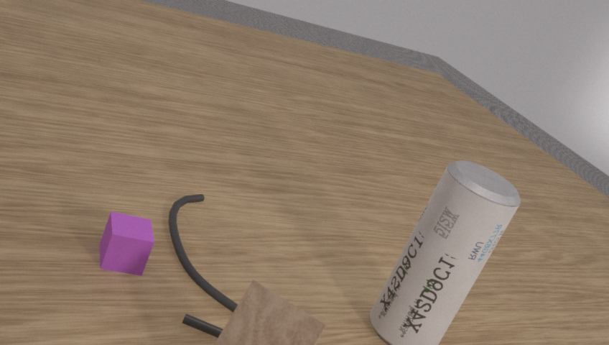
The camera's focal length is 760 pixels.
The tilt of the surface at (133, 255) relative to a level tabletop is 90 deg.
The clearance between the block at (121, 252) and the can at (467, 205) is 16.6 cm.
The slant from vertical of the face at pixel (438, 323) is 0 deg.
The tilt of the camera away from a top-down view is 68 deg.
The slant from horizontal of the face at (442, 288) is 90 deg.
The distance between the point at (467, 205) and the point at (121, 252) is 22.1 cm.
